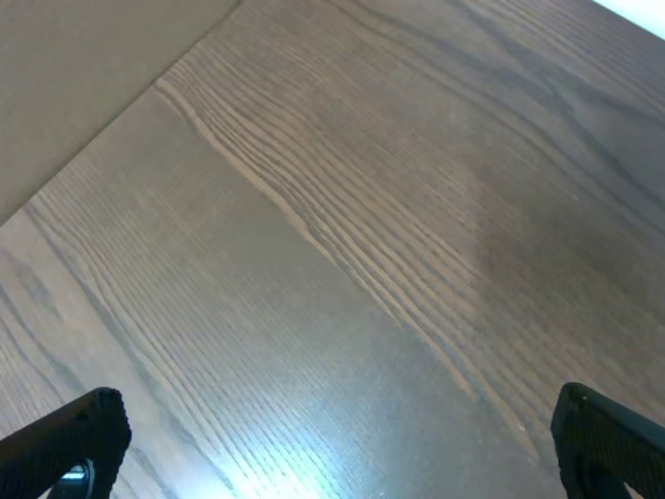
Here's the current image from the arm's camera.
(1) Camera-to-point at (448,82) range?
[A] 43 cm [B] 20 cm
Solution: A
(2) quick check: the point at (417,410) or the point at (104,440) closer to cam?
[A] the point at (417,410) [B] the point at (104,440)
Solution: B
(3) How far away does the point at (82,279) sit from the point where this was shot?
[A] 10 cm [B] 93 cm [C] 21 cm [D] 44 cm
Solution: D
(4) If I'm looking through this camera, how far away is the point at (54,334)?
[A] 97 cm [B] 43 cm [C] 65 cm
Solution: B
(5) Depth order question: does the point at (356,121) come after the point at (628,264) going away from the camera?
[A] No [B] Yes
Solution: B
